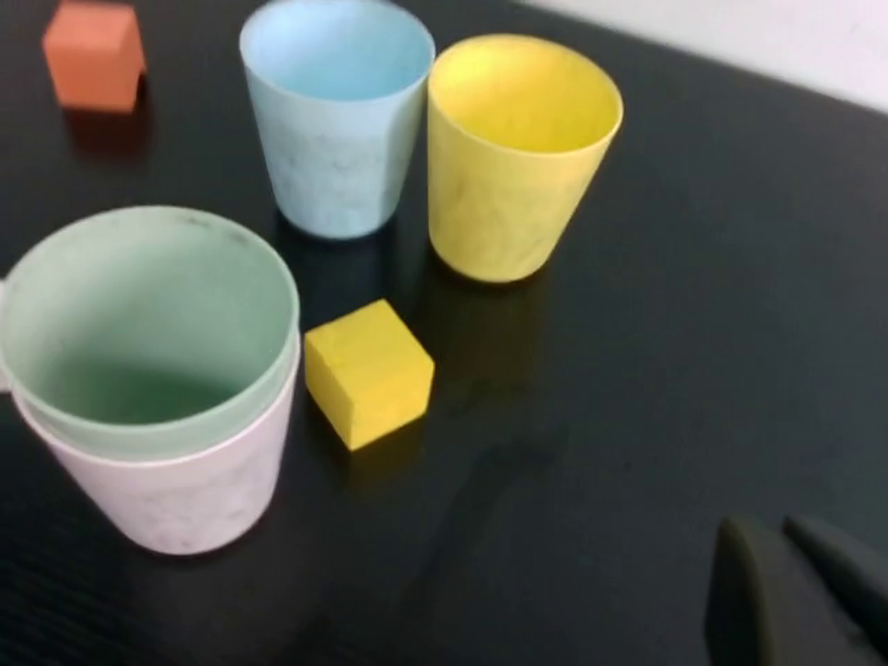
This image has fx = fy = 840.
true width of the yellow cup at pixel (521, 167)	3 inches
length of the yellow cup at pixel (521, 167)	4 inches
the yellow cup at pixel (521, 167) camera distance	13 inches
